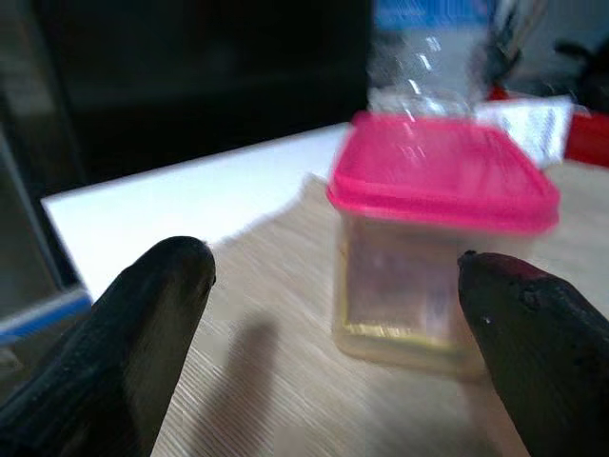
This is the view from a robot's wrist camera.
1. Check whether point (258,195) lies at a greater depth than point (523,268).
yes
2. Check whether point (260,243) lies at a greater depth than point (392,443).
yes
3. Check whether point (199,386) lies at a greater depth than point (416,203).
yes
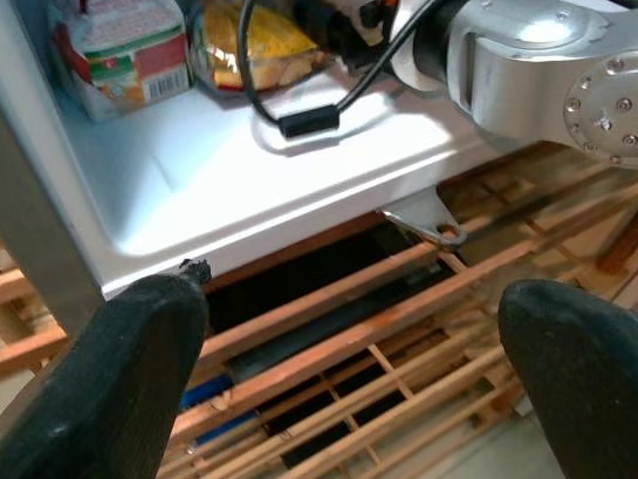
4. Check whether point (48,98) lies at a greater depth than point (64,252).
no
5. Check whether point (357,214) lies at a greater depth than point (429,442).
no
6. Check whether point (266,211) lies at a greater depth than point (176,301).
yes
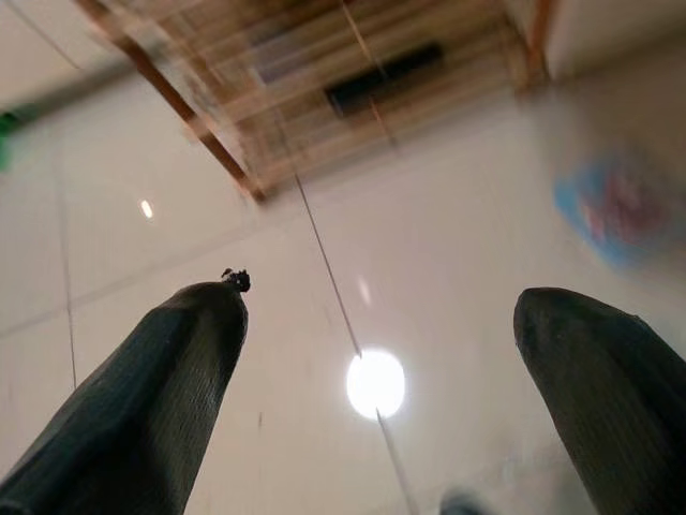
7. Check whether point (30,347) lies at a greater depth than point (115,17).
yes
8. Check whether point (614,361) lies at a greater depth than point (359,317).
no
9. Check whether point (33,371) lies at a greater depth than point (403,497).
yes
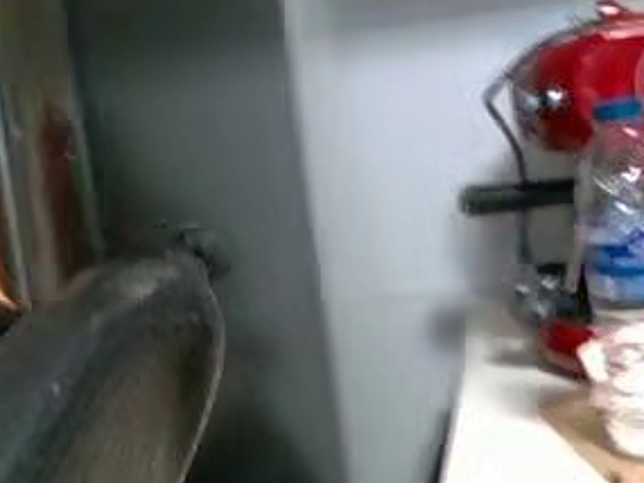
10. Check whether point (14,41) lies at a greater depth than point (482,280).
no
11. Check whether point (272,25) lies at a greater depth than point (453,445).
yes
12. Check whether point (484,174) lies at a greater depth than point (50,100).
yes
